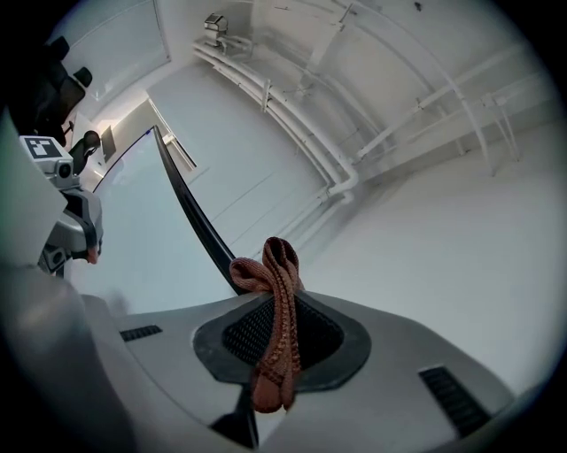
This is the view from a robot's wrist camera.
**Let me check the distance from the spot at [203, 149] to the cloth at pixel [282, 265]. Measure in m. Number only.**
1.734

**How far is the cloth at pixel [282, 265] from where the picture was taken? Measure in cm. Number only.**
10.9

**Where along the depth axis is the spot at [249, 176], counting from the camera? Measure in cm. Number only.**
137.1

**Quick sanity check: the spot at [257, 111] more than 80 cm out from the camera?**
Yes.

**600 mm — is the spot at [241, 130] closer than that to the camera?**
No.

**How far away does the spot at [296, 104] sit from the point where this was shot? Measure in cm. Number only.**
106.0

